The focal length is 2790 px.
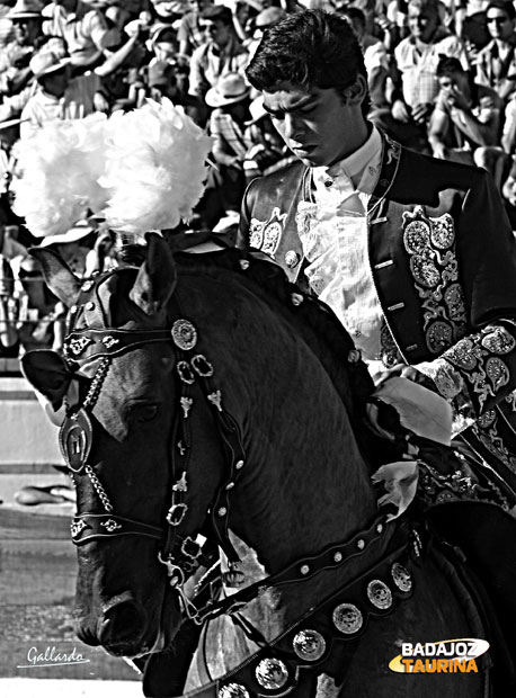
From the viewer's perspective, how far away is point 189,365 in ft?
13.2

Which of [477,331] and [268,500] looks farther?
[477,331]

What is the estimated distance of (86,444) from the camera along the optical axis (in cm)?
379

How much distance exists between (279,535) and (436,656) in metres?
0.39

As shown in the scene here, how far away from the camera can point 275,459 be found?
14.2 feet

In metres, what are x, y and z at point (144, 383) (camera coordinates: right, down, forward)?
(-0.16, 0.05, 3.88)

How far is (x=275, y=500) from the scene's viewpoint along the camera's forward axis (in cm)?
435

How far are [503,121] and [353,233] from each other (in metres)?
11.8

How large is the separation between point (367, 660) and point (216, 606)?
33 cm

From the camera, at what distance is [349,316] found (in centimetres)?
549

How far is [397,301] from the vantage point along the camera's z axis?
5383 millimetres

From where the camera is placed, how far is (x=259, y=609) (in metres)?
4.44

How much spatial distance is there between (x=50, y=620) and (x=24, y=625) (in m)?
0.17

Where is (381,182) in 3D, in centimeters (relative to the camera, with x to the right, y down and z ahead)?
(24, -33, 554)

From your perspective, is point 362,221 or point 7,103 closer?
point 362,221

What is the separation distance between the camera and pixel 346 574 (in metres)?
4.60

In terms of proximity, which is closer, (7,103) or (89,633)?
(89,633)

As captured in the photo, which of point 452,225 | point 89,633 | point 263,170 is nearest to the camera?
point 89,633

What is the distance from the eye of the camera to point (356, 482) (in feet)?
15.2

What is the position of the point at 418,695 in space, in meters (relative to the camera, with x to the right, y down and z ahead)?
(0.26, 0.57, 4.59)

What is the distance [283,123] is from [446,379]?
568mm

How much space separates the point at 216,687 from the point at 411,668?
322mm

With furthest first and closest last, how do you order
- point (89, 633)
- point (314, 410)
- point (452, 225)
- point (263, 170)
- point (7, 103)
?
point (7, 103)
point (263, 170)
point (452, 225)
point (314, 410)
point (89, 633)
